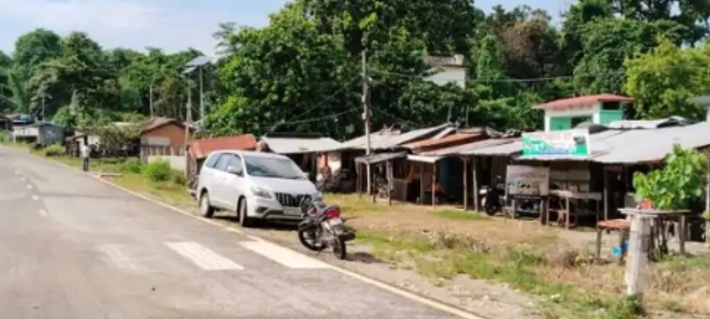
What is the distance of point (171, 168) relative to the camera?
43.3 m

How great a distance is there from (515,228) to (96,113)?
58487 mm

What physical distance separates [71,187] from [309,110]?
1635cm

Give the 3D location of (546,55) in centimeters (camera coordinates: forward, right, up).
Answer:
(6790, 1519, 830)

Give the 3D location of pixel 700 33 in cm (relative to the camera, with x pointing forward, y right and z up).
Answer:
(6531, 2643, 967)

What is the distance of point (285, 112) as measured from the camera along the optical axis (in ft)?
150

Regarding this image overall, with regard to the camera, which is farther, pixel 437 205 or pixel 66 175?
pixel 66 175

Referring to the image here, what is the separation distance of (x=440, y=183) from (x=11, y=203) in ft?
55.2

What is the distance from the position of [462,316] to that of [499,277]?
123 inches

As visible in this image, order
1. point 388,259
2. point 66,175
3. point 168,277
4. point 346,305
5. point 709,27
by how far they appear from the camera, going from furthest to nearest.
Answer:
1. point 709,27
2. point 66,175
3. point 388,259
4. point 168,277
5. point 346,305

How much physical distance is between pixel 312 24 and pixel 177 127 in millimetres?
20787

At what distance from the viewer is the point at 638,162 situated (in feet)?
64.9

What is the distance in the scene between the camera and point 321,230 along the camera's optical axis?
13947 millimetres

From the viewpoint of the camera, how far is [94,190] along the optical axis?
31446mm

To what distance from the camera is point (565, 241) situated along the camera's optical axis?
19.3 meters

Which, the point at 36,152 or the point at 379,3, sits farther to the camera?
the point at 36,152

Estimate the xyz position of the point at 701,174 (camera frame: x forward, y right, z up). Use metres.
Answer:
(16.11, 6.55, -0.28)

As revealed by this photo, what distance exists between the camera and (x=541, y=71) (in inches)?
2663

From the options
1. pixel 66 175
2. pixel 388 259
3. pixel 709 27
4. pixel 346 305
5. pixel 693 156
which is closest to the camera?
pixel 346 305

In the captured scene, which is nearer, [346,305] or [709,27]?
[346,305]

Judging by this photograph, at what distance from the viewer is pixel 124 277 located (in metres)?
10.6

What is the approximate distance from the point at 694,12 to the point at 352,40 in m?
27.7

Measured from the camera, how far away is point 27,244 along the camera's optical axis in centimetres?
1398
